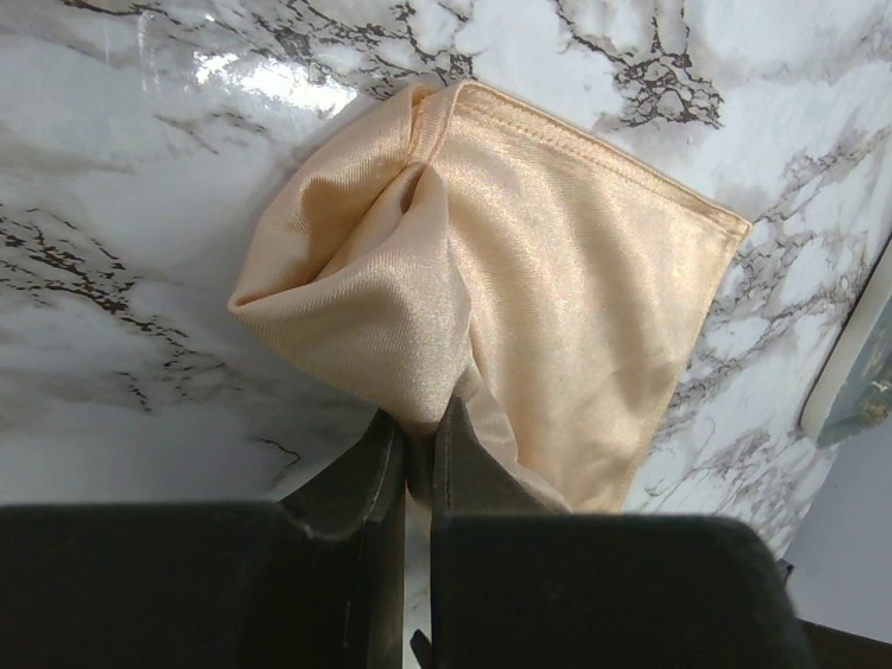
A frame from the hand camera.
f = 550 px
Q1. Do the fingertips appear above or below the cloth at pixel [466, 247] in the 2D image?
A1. The fingertips appear below the cloth at pixel [466, 247] in the 2D image.

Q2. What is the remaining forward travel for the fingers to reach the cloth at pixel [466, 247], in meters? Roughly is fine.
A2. 0.04 m in the pointing direction.

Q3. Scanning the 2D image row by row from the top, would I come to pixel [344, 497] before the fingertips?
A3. No.

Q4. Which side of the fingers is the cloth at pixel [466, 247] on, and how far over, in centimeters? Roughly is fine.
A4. Just about 1 cm to the right.

